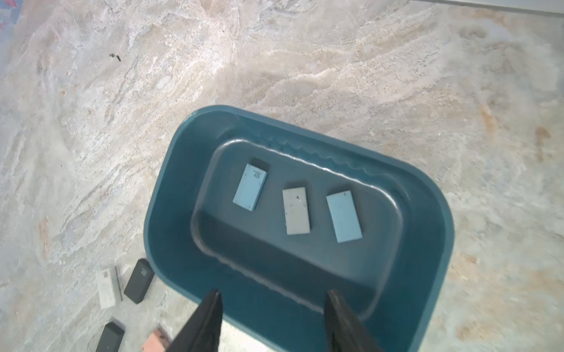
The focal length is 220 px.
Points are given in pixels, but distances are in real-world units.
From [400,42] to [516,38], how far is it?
0.101 m

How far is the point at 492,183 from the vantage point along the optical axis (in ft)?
0.704

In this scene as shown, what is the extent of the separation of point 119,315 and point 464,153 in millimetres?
434

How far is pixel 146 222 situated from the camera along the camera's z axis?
208mm

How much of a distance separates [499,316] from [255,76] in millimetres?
328

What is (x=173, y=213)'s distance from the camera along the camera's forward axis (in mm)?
235

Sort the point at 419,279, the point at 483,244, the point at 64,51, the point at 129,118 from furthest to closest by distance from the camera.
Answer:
the point at 64,51, the point at 129,118, the point at 483,244, the point at 419,279

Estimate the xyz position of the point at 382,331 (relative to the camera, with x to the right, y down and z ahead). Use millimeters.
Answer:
(86, 124, 194)

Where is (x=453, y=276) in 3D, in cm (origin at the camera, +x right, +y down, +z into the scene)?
(16.1, 8.8, 21.5)

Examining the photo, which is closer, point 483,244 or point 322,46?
point 483,244

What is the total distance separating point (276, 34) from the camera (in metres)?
0.267

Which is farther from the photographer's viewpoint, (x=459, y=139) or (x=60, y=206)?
(x=60, y=206)

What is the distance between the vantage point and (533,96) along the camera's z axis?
214mm

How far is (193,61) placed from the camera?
0.287m

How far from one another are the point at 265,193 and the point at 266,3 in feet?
0.711

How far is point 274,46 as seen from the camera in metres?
0.266

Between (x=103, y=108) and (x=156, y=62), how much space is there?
10.1 cm

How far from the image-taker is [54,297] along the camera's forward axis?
11.96 inches

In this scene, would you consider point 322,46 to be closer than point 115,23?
Yes

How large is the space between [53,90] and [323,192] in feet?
1.418

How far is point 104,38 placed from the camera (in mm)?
321

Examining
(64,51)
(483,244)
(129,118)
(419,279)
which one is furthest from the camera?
(64,51)

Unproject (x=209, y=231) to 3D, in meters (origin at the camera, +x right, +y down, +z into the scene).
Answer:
(-0.086, 0.061, 0.261)
